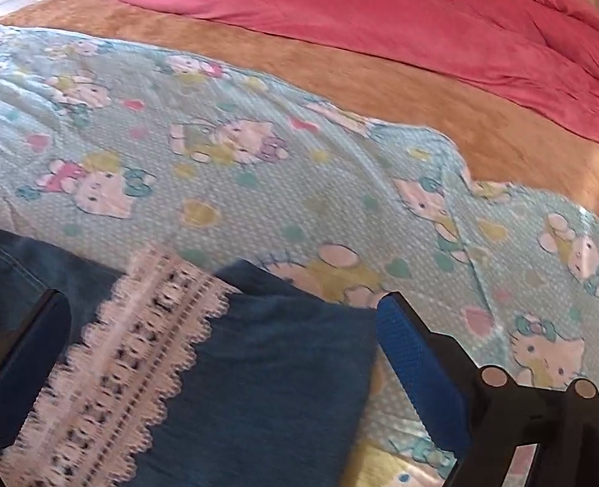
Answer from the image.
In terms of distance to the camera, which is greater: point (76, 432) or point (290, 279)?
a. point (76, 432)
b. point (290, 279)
b
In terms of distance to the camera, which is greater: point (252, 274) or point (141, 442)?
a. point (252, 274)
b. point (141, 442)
a
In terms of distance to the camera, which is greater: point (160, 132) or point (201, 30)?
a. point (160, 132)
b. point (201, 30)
b
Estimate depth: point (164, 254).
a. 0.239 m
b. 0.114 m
a
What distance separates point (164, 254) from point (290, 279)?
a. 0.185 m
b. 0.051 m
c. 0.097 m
c
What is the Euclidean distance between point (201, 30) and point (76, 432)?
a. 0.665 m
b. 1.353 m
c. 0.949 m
a
